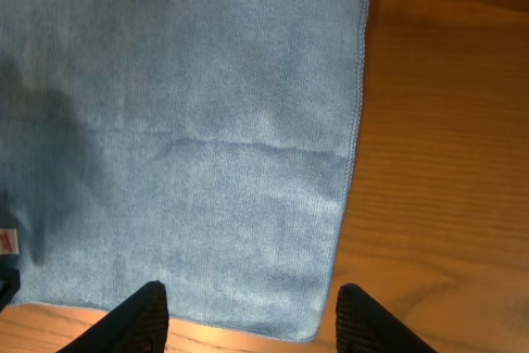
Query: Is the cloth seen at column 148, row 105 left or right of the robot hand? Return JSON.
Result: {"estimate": "left"}
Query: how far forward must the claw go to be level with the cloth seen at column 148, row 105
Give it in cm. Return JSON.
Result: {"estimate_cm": 18}
